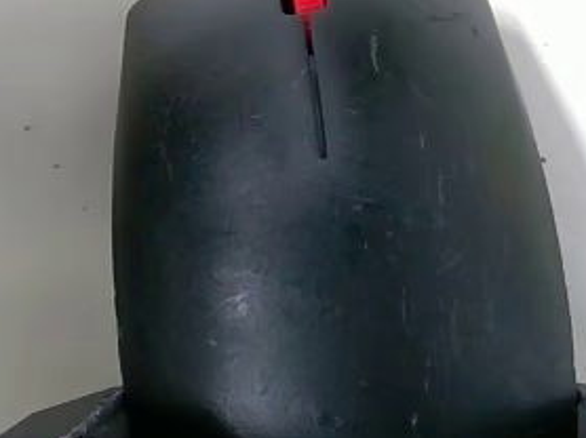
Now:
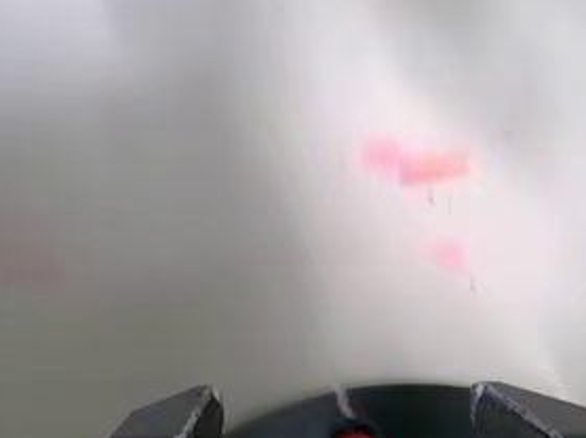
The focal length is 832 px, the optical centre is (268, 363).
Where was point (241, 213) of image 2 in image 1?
out of view
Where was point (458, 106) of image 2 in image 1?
out of view
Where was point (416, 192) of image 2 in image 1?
out of view
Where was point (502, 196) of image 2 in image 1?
out of view
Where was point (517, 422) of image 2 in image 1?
on the gripper
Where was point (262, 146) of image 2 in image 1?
out of view
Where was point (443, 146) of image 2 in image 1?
out of view
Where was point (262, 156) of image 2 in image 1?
out of view
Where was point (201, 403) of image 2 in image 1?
on the gripper
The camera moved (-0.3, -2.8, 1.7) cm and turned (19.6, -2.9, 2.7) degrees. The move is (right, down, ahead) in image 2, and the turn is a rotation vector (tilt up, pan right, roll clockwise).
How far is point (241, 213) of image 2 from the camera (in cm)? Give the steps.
Same point in image 1: out of view, so can't triangulate
Depth by eye ≈ 17.2 cm
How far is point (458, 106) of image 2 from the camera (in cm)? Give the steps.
Same point in image 1: out of view, so can't triangulate
Depth by eye ≈ 18.2 cm
